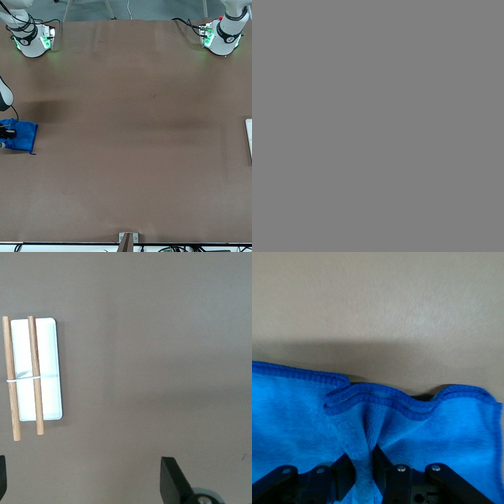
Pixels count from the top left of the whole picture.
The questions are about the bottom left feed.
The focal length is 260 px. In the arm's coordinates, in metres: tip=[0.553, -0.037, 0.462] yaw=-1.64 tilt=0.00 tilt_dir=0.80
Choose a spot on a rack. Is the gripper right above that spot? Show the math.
Rack: at (35, 374)
Where the gripper would land: (96, 383)
Offset right in the image ≈ -0.120 m
Offset up in the image ≈ 0.031 m
Image right, in the arm's axes = (cos(yaw), sin(yaw)) = (cos(-1.64), sin(-1.64)) = (-0.069, -0.998)
Image up, in the arm's axes = (-sin(yaw), cos(yaw)) = (0.998, -0.069)
Move = offset right × image right + offset up × image up = -0.120 × (-0.069, -0.998) + 0.031 × (0.998, -0.069) = (0.039, 0.118) m
New position = tip + move = (0.553, -0.037) + (0.039, 0.118) = (0.592, 0.081) m
Length of the move = √(0.039² + 0.118²) = 0.124 m
Lined up (within 0.02 m)? 0.124 ≥ 0.02, so no
